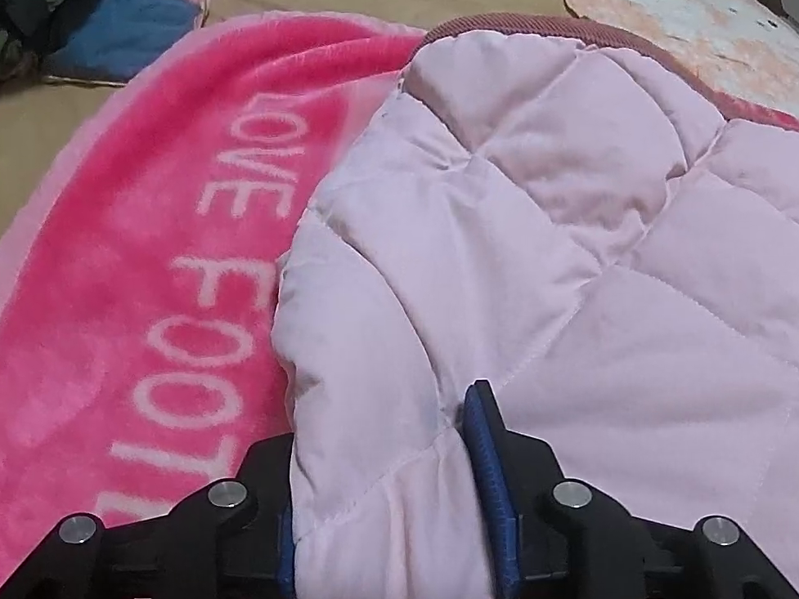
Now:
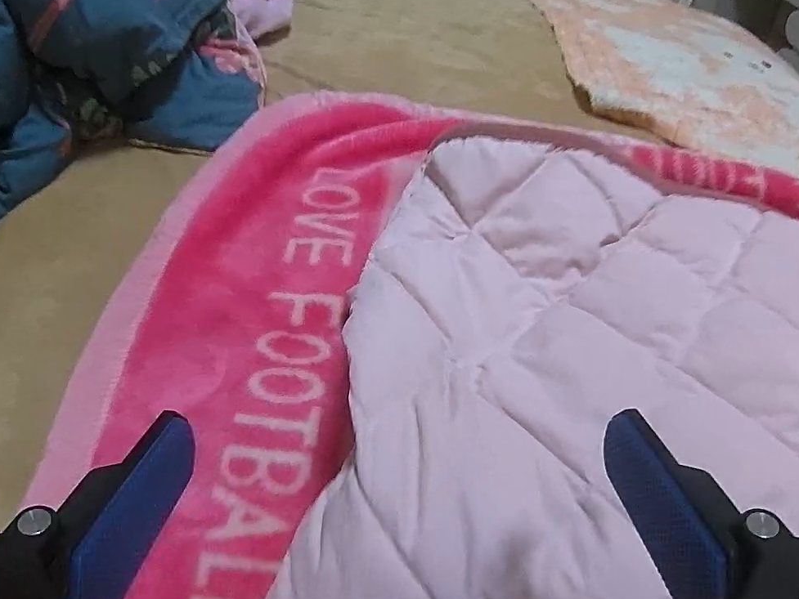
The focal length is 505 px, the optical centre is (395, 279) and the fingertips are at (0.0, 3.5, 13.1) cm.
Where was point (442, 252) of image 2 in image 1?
[427, 194]
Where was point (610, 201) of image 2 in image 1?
[670, 116]
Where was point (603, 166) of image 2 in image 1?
[654, 69]
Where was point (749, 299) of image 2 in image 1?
out of view
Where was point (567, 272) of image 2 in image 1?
[626, 216]
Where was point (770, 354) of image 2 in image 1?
out of view
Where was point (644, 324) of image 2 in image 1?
[748, 303]
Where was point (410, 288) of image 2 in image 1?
[371, 258]
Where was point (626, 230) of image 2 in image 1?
[692, 159]
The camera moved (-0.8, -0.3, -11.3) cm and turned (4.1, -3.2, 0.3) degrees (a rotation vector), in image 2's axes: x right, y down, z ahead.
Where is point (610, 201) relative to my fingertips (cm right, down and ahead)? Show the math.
Match in image 1: (670, 116)
Lens distortion: too large to triangulate
Depth ≈ 27.9 cm
Right of the camera ≈ 12.8 cm
Down from the camera ≈ -4.7 cm
From the fingertips = (right, down, depth) − fingertips = (12.8, -4.7, 27.9) − (0.0, 3.5, 13.1) = (12.8, -8.2, 14.8) cm
Is that point where the fingertips would close? no
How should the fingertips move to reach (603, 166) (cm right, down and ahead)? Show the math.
Match in image 1: (654, 69)
Lens distortion: too large to triangulate
Depth ≈ 29.2 cm
Right of the camera ≈ 13.0 cm
Down from the camera ≈ -7.1 cm
From the fingertips = (right, down, depth) − fingertips = (13.0, -7.1, 29.2) − (0.0, 3.5, 13.1) = (13.0, -10.6, 16.1) cm
Is that point where the fingertips would close? no
